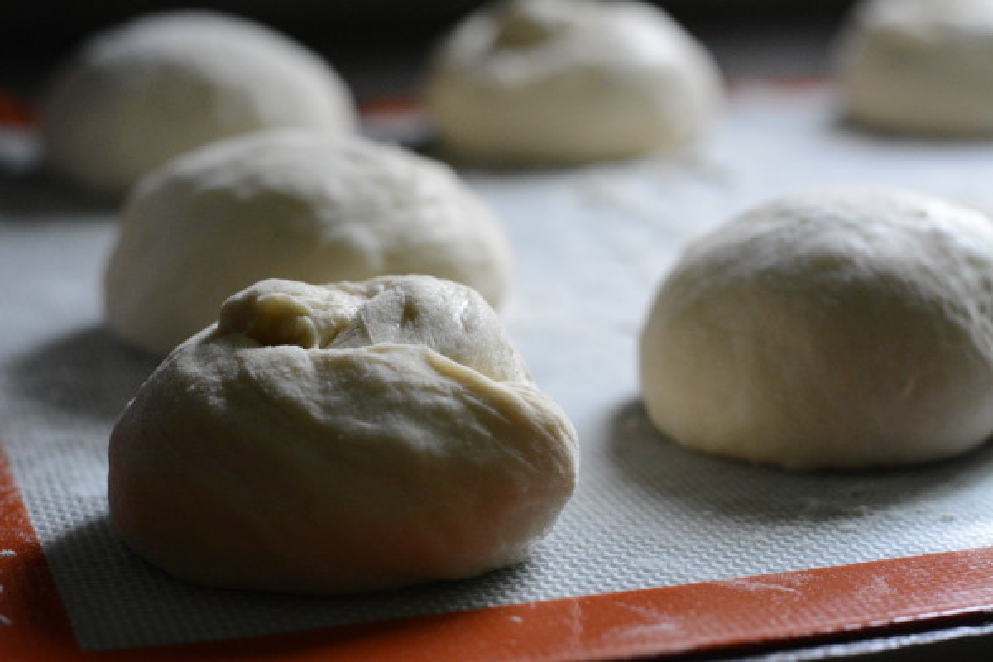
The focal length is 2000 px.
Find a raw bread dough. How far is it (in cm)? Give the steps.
Location: (341, 442)
Edge pixels: (110, 462), (570, 426)
Apparent size = √((570 − 110)² + (462 − 426)²) = 461 px
Actual size ≈ 8.3 cm
Depth = focal length × actual size ÷ apparent size = 2000 × 8.3 ÷ 461 = 36.0 cm
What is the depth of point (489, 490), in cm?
35.6
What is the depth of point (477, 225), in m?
0.49
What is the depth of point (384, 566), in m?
0.35
